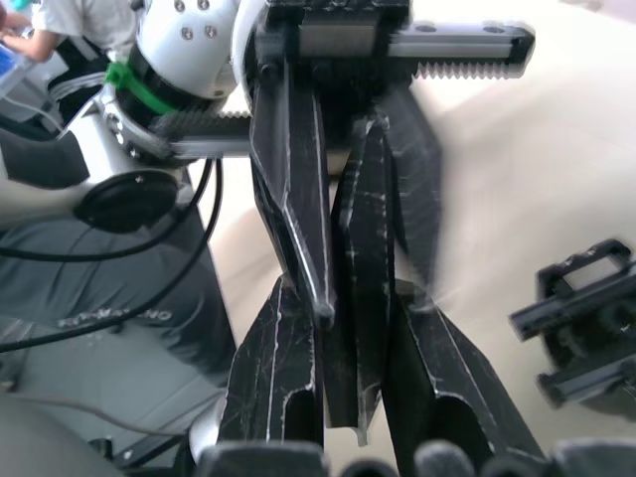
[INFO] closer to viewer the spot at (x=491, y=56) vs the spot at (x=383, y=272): The spot at (x=383, y=272)
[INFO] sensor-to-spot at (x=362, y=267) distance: 2.7 in
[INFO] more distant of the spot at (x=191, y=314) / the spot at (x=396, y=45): The spot at (x=191, y=314)
